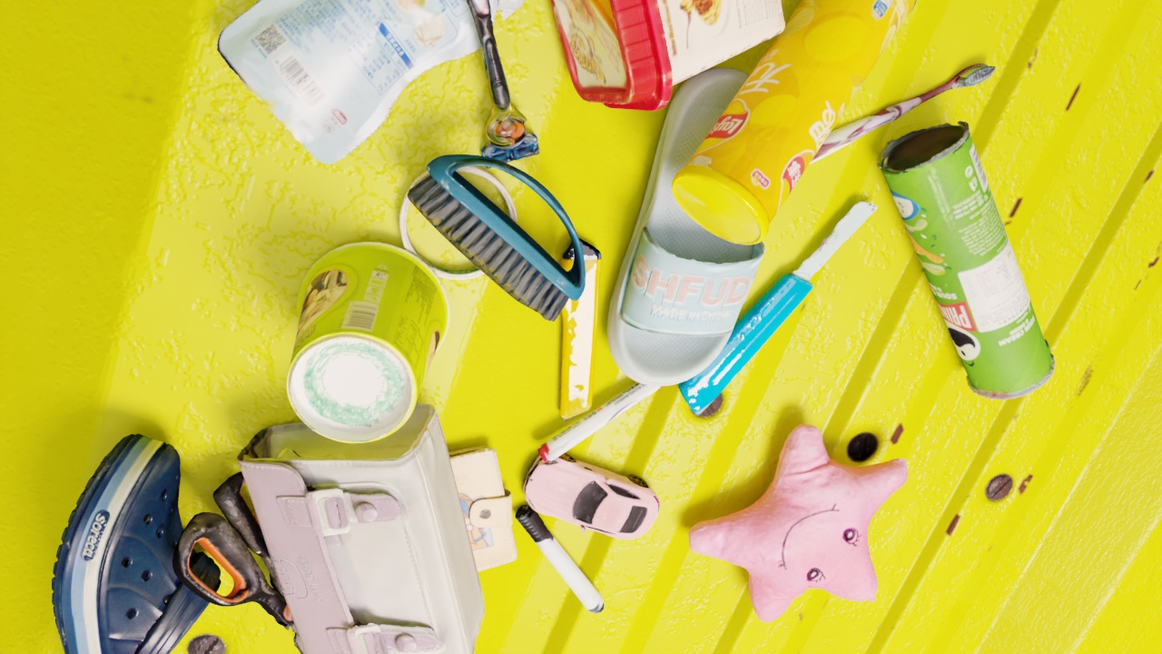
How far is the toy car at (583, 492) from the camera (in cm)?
70.7
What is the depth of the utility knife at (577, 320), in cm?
66.2
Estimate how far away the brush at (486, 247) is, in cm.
58.6
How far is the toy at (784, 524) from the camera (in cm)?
74.1
